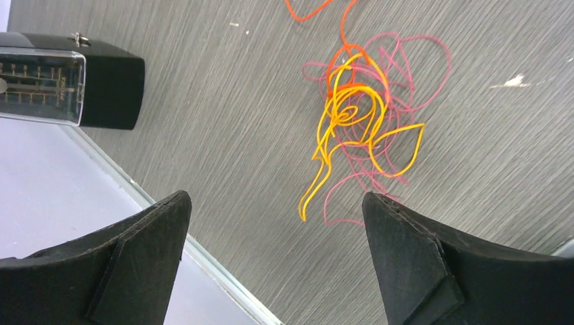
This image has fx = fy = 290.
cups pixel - cups not found
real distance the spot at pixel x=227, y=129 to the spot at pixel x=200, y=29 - 10.9 cm
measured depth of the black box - 29.7 cm
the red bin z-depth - red bin not visible
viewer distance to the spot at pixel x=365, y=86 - 24.4 cm
